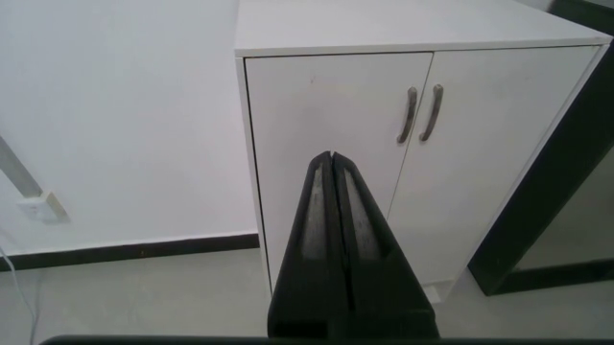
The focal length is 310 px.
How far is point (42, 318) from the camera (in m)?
0.77
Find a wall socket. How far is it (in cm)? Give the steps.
Pixel: (41, 207)
Edges: (25, 215), (59, 204)
Size in pixels = sqrt((59 - 25)^2 + (215 - 204)^2) = 36 px
Physical size: about 7.9 cm
Depth = focal length * physical size / size in pixels = 310 * 7.9 / 36 = 68.0 cm
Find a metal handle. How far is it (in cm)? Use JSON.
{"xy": [437, 89], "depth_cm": 36.9}
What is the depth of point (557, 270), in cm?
80.3
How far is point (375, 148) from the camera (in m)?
0.42
